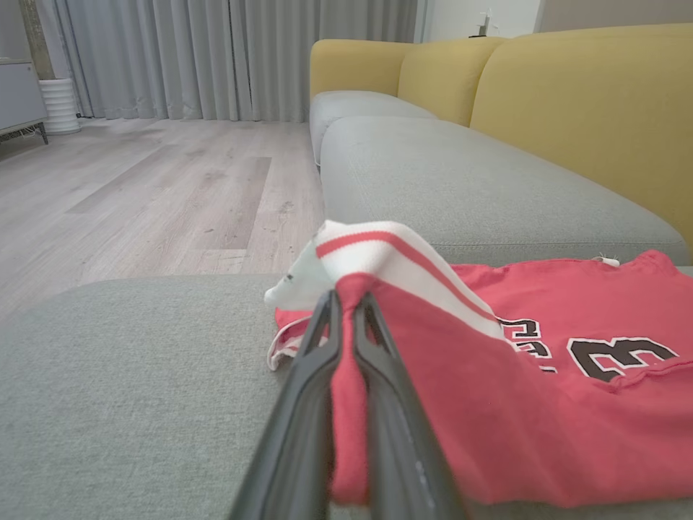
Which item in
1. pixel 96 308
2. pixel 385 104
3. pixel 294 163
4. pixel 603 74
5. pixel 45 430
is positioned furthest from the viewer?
pixel 294 163

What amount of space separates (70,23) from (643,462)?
13.465ft

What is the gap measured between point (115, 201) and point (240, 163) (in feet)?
2.451

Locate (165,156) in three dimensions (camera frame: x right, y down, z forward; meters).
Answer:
(-1.084, -0.622, 2.117)

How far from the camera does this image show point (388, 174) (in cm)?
70.4

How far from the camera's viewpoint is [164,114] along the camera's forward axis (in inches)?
127.53

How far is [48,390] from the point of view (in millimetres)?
205

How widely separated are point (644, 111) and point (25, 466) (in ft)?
3.358

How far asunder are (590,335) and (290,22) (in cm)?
354.7

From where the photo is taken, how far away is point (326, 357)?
0.252 feet

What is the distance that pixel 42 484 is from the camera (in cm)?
15.4

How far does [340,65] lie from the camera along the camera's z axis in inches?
97.39

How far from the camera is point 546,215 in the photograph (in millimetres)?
551

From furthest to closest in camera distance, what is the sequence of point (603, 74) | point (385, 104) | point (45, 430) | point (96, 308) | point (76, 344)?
point (385, 104), point (603, 74), point (96, 308), point (76, 344), point (45, 430)

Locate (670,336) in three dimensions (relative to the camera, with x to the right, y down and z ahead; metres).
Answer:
(0.240, 0.056, 0.249)

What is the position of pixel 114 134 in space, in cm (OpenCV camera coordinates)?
(-170.6, -92.3, 257.8)

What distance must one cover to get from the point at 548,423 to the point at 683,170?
746 mm

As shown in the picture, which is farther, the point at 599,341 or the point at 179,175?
the point at 179,175

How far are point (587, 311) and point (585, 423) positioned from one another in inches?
5.83

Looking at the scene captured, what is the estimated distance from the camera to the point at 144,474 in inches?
6.24

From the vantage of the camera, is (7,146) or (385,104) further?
(7,146)

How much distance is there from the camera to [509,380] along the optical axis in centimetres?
13.7

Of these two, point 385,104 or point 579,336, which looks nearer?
point 579,336
